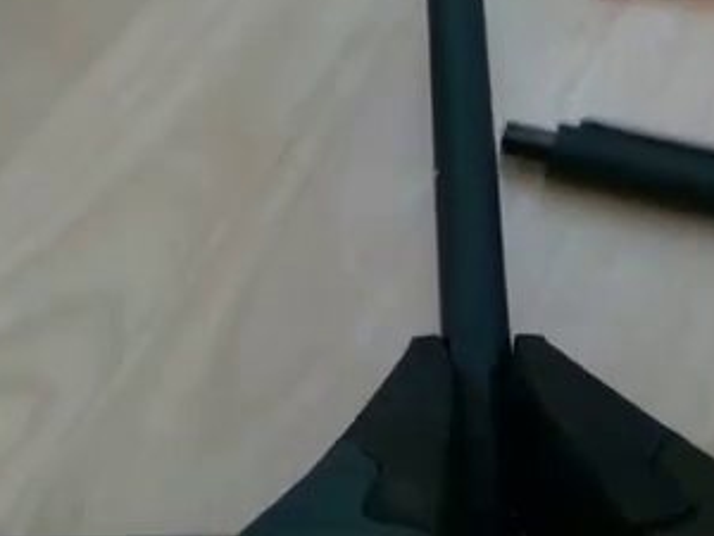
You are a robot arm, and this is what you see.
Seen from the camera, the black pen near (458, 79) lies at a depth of 4.6in.
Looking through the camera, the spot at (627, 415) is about 3.1in away.
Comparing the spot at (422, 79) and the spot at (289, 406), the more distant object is the spot at (422, 79).
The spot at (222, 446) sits 5.1in from the camera.
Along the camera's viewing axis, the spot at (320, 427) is 5.0in out.
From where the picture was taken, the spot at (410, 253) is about 5.5in away.
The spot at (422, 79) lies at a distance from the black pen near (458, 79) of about 1.4in.
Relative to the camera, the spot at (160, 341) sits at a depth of 5.4in.
